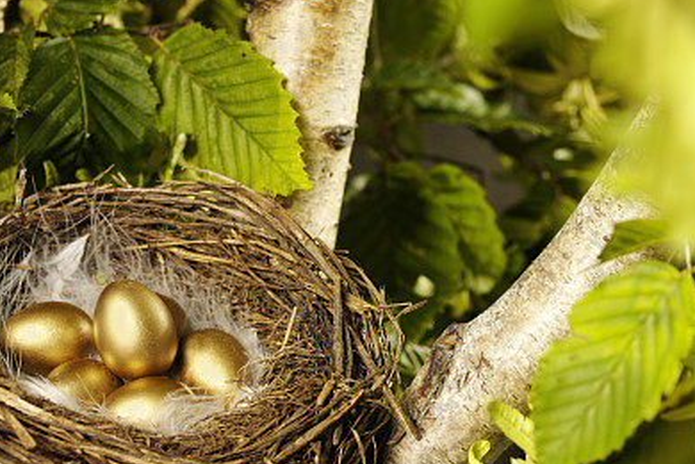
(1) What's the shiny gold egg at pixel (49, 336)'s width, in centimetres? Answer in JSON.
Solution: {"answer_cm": 2.0}
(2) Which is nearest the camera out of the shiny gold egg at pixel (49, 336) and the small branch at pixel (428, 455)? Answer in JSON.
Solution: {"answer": "small branch"}
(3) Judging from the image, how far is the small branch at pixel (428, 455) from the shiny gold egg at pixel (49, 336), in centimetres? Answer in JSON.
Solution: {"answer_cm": 13.6}
